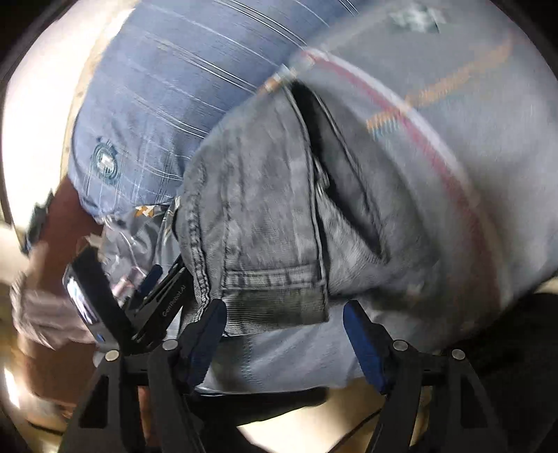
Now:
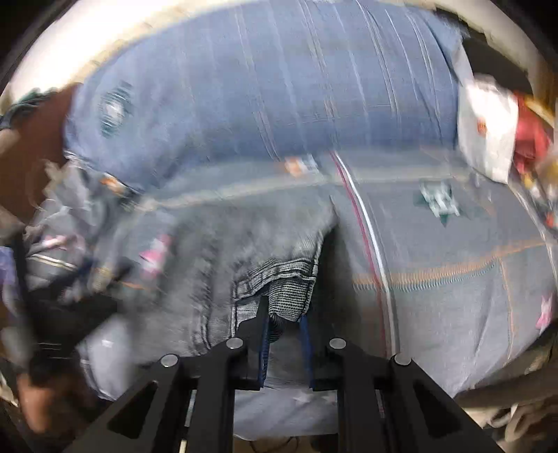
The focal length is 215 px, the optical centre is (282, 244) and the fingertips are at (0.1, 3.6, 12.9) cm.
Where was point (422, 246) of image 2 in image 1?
[432, 65]
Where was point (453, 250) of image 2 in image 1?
[466, 50]
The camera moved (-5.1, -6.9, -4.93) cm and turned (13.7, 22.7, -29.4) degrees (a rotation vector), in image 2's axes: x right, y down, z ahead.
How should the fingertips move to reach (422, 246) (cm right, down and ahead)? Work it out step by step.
Match in image 1: (432, 65)
Lens distortion: too large to triangulate
Estimated depth ≈ 25.3 cm
Right of the camera ≈ 19.6 cm
Down from the camera ≈ 0.3 cm
Offset = (right, down, depth) - fingertips = (19.6, 0.3, 25.3) - (0.1, 3.6, 12.9) = (19.5, -3.3, 12.4) cm
Between the fingers? no
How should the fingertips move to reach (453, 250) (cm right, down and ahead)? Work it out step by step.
Match in image 1: (466, 50)
Lens distortion: too large to triangulate
Estimated depth ≈ 23.6 cm
Right of the camera ≈ 24.7 cm
Down from the camera ≈ 0.9 cm
Offset = (right, down, depth) - fingertips = (24.7, 0.9, 23.6) - (0.1, 3.6, 12.9) = (24.6, -2.7, 10.7) cm
Between the fingers? no
